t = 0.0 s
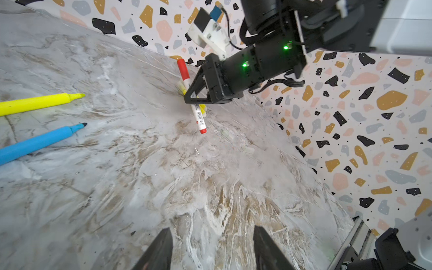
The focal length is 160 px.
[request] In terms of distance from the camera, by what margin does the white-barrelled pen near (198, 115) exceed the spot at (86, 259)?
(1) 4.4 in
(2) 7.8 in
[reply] (2) 7.8 in
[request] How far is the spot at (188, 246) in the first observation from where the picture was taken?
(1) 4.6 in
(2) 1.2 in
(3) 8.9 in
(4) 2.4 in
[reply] (3) 8.9 in
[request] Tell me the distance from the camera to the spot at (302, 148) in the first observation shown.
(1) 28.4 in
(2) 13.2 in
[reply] (1) 28.4 in
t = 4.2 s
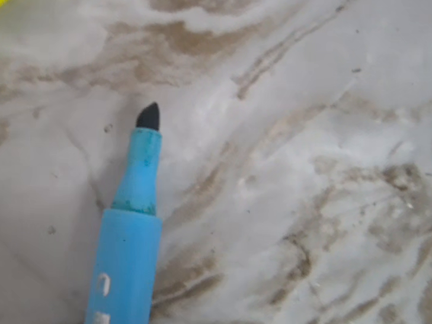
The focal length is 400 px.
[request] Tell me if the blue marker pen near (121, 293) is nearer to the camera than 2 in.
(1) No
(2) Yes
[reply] (1) No
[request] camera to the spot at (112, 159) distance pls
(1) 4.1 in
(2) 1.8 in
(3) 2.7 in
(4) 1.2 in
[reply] (1) 4.1 in
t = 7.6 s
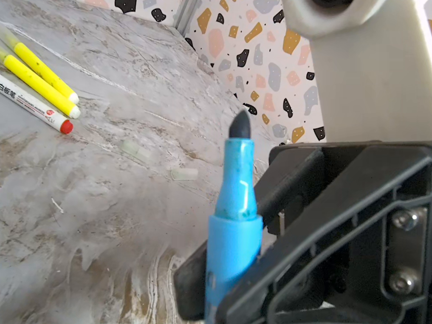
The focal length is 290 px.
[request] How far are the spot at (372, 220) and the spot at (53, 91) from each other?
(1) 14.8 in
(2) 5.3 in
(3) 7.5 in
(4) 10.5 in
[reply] (1) 14.8 in
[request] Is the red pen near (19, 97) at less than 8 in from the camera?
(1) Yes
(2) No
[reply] (2) No
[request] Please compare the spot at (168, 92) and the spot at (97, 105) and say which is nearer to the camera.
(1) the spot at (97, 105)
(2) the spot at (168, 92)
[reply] (1) the spot at (97, 105)
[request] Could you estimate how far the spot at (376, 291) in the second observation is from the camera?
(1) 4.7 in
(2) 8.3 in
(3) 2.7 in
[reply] (1) 4.7 in
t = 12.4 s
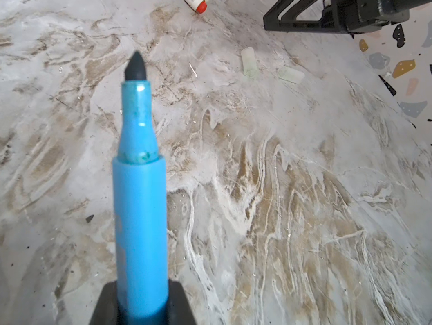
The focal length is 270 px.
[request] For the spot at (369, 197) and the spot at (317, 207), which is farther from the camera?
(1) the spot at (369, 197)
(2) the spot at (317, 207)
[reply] (1) the spot at (369, 197)
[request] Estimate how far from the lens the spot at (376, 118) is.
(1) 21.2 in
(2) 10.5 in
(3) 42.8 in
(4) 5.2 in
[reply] (1) 21.2 in
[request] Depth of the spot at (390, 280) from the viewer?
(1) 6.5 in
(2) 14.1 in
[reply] (2) 14.1 in
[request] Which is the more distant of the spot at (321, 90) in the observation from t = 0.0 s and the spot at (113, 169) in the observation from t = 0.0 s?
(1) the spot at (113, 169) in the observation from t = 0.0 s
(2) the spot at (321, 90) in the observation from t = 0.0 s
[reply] (2) the spot at (321, 90) in the observation from t = 0.0 s
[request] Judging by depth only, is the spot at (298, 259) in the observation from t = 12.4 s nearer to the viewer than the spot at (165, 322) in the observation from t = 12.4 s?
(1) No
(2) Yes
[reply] (1) No
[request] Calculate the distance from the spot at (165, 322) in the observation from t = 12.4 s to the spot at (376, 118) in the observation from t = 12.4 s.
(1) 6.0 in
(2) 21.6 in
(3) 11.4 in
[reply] (2) 21.6 in
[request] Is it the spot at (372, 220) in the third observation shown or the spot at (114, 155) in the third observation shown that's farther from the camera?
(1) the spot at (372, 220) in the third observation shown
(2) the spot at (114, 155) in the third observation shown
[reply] (2) the spot at (114, 155) in the third observation shown
